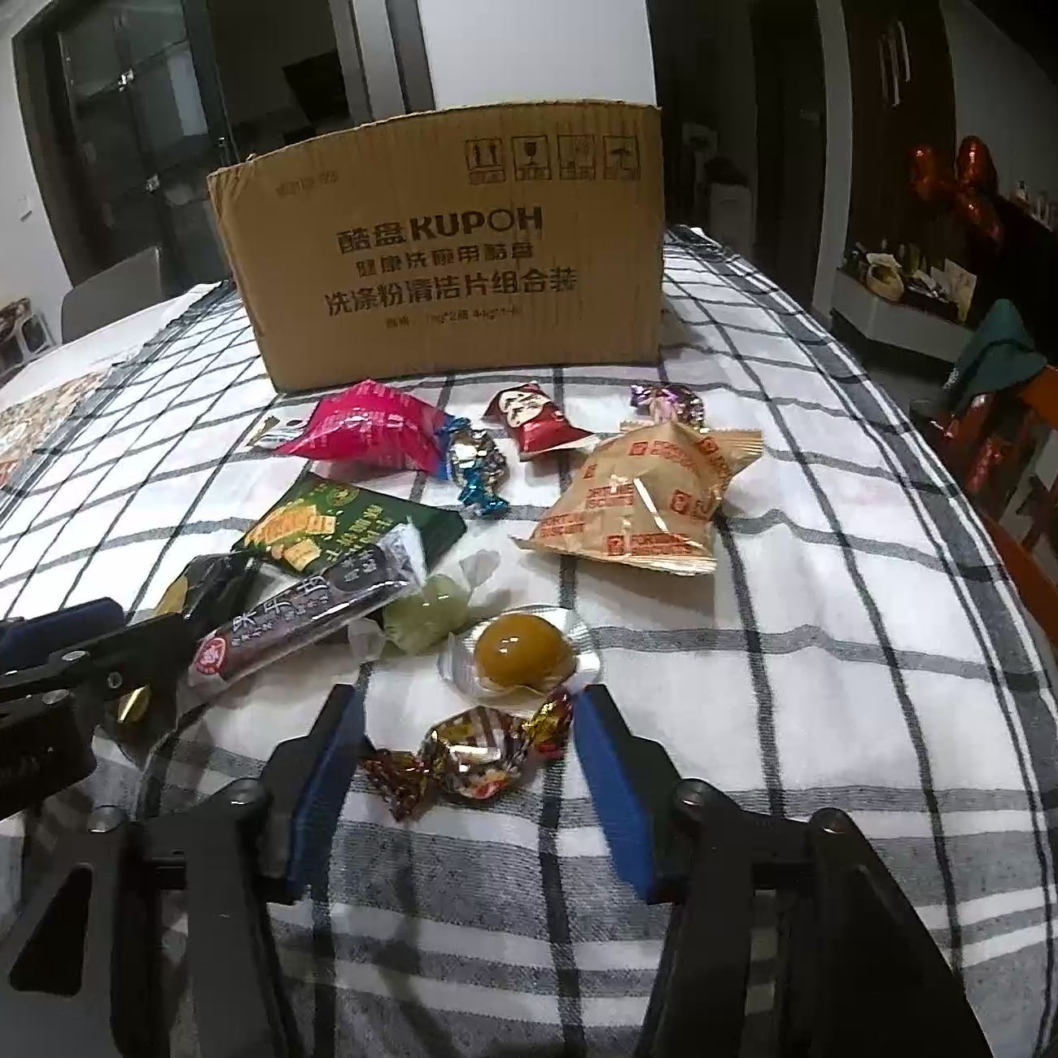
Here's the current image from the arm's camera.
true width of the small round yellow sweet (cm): 2.7
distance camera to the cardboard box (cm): 21.0
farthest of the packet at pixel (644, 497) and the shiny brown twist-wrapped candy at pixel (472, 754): packet
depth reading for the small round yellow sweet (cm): 13.7
